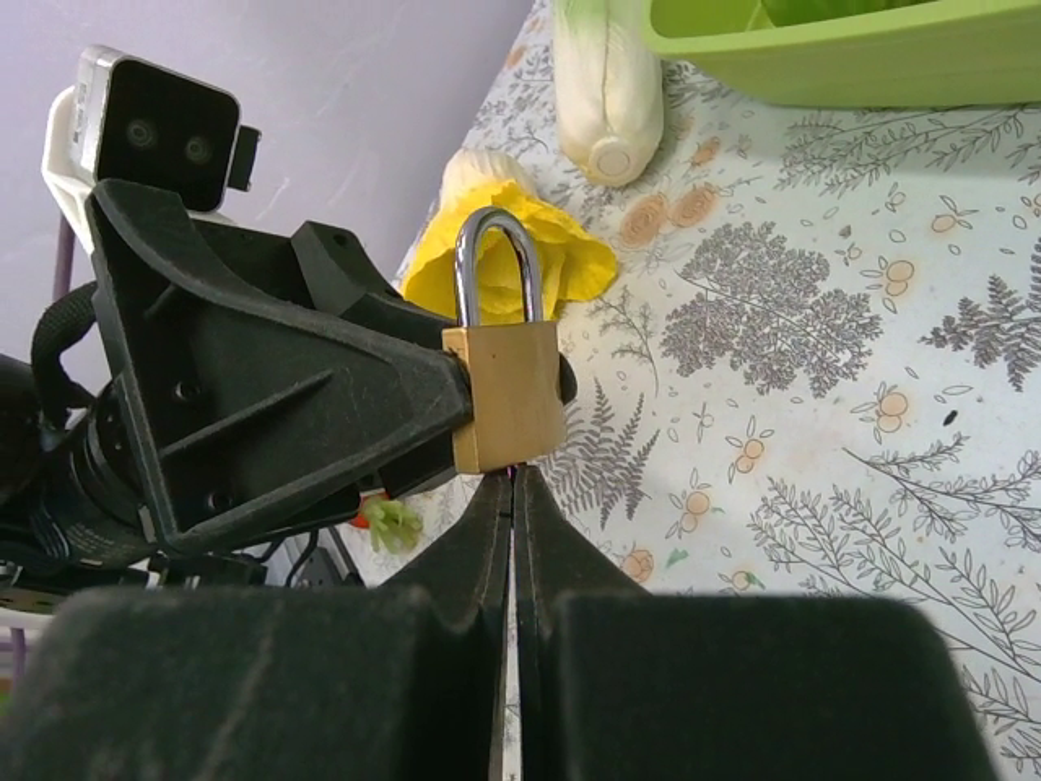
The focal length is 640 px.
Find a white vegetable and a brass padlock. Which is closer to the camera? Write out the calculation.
White vegetable: pixel (605, 72), depth ≈ 39.3 cm
Brass padlock: pixel (511, 362), depth ≈ 13.9 cm
Comparison: 13.9 < 39.3
Answer: brass padlock
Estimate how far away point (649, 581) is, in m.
0.31
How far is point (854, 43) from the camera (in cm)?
23.0
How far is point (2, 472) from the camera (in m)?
0.20
